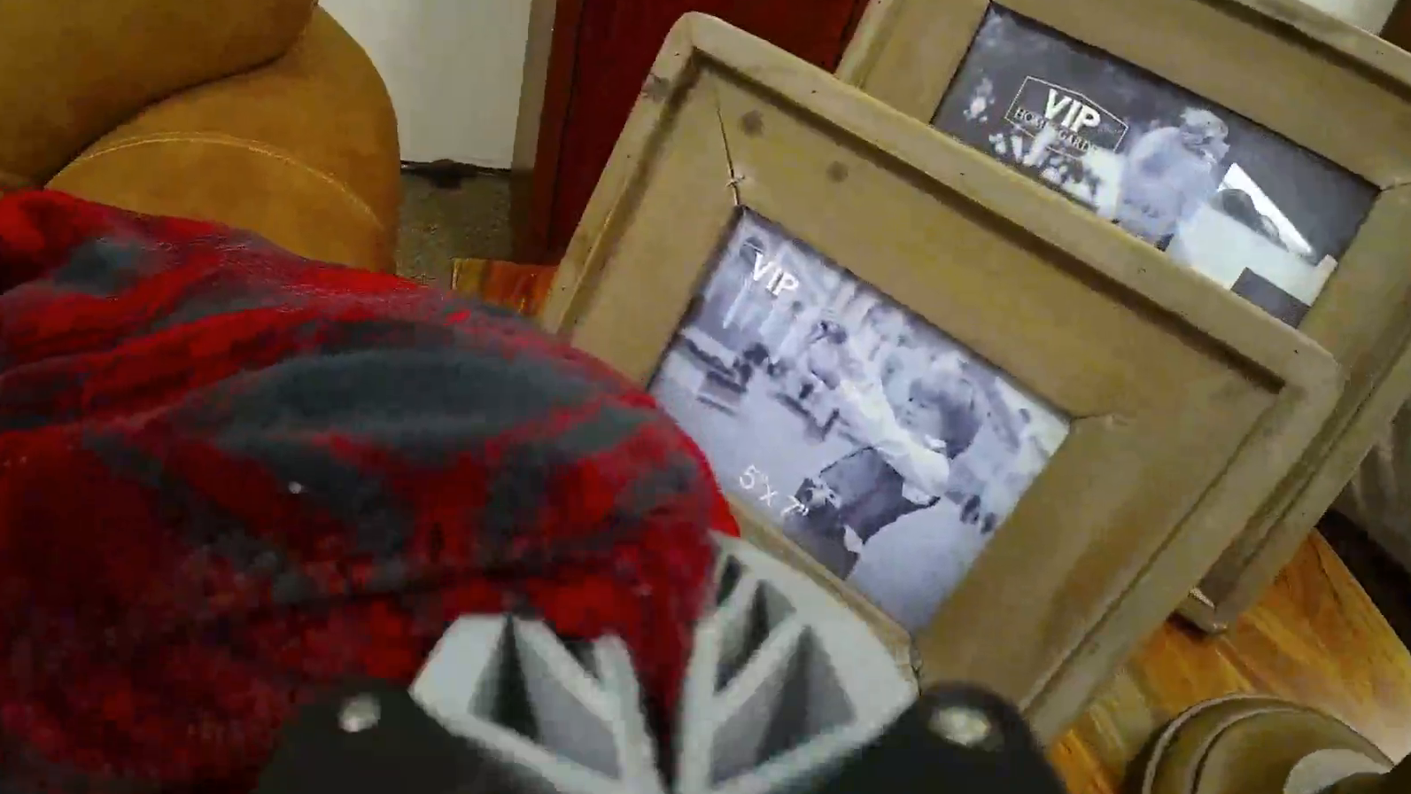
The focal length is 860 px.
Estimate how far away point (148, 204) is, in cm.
49.8
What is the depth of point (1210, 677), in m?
0.441
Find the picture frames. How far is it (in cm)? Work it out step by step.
Pixel: (948, 377)
Endpoints: (589, 203), (1212, 561)
Size in the image = √((1212 - 589)² + (561 - 203)²) = 719 px
Real size ≈ 29.8 cm
Depth = focal length × real size / size in the image = 860 × 29.8 / 719 = 35.6 cm
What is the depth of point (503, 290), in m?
0.589
